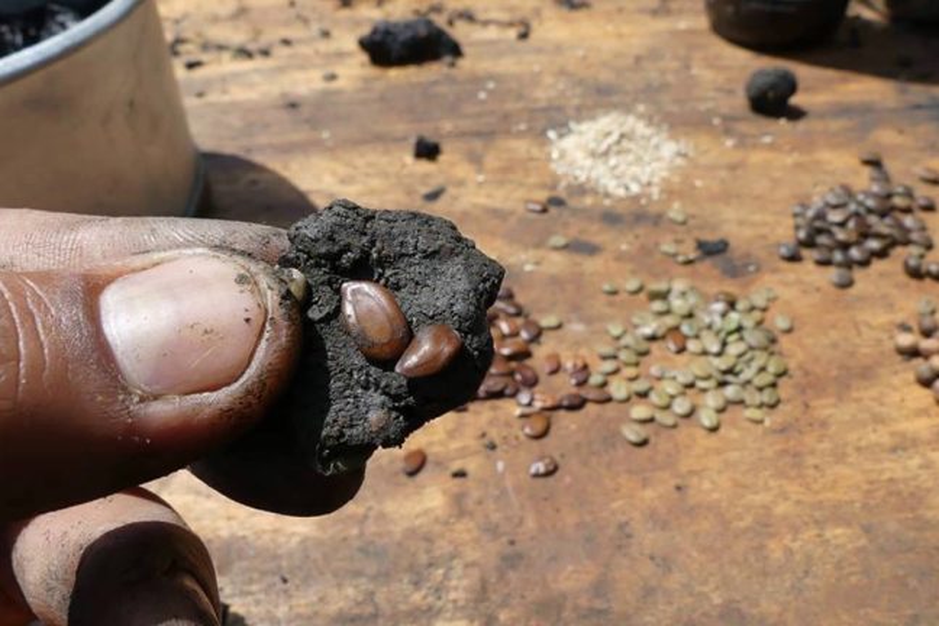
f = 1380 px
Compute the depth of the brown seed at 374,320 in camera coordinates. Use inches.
Approximately 5.9 in
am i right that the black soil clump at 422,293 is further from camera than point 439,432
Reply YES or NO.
NO
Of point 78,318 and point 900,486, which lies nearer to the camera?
Point 78,318
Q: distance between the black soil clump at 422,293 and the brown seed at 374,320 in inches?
Approximately 0.3 in
